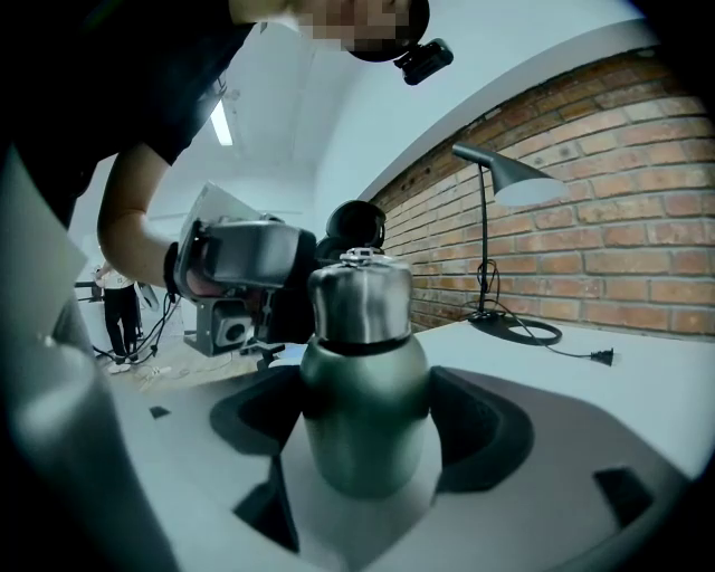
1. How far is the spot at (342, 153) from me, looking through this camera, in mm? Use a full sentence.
The spot at (342, 153) sits 1411 millimetres from the camera.
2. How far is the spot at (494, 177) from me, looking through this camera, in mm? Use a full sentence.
The spot at (494, 177) sits 270 millimetres from the camera.
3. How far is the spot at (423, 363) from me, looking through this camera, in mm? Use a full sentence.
The spot at (423, 363) sits 95 millimetres from the camera.
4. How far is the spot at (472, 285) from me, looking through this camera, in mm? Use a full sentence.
The spot at (472, 285) sits 534 millimetres from the camera.
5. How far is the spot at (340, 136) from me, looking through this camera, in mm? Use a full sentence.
The spot at (340, 136) sits 1474 millimetres from the camera.
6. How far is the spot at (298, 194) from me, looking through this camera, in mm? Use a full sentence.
The spot at (298, 194) sits 3004 millimetres from the camera.
